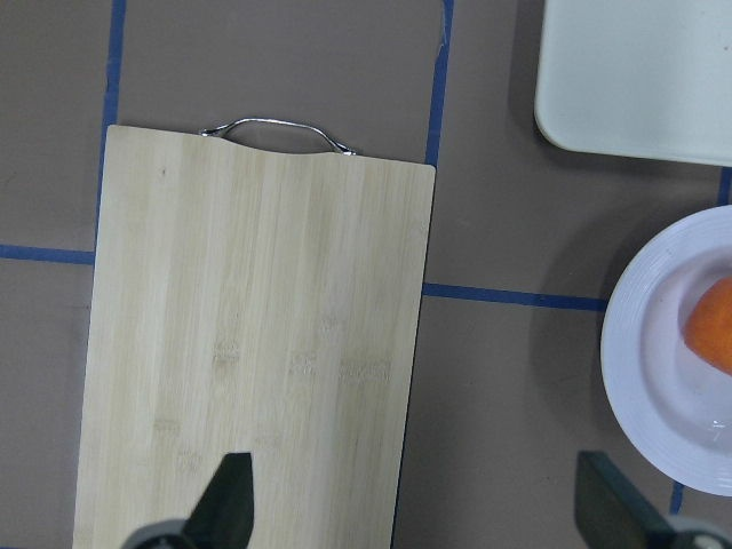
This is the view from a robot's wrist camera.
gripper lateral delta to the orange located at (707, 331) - 24.4 cm to the right.
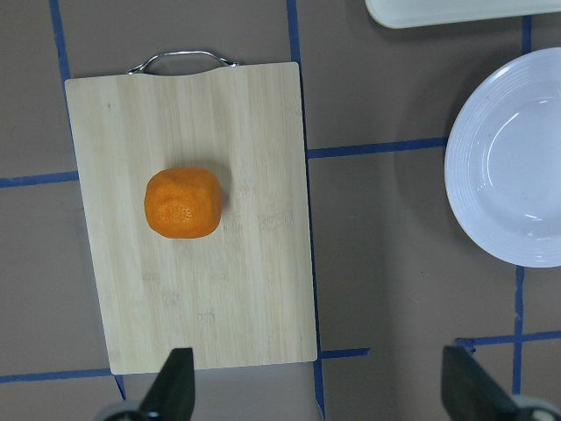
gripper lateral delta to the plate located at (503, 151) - 22.4 cm to the right.
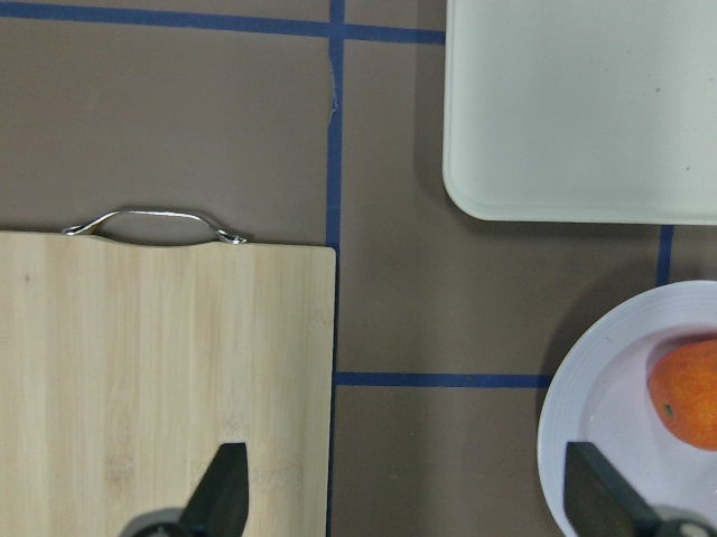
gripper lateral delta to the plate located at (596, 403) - 15.7 cm to the right.
